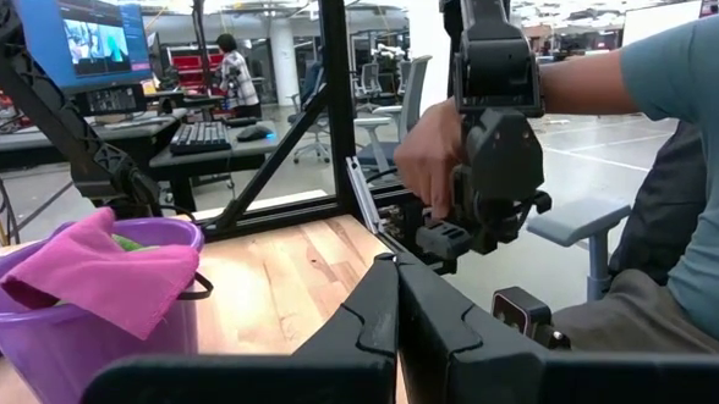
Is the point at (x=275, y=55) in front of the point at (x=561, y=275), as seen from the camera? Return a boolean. False
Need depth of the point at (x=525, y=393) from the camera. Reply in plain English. 4.0 centimeters from the camera.
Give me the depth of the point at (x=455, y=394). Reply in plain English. Roughly 5.9 centimeters from the viewpoint.
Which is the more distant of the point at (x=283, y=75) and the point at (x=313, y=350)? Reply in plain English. The point at (x=283, y=75) is the farther one.
